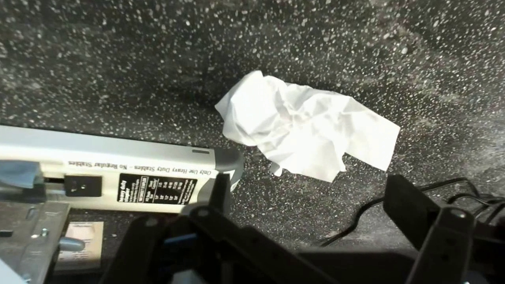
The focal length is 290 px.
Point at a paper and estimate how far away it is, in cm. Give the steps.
Position in the image: (307, 124)
Edge pixels: (216, 108), (391, 157)
Size in the image = sqrt((391 - 216)^2 + (157 - 108)^2) = 182 px
Real size: about 13.9 cm
Distance = focal length * real size / size in the image = 290 * 13.9 / 182 = 22.1 cm
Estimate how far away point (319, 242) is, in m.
0.478
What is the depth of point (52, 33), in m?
0.168
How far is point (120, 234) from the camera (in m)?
0.343
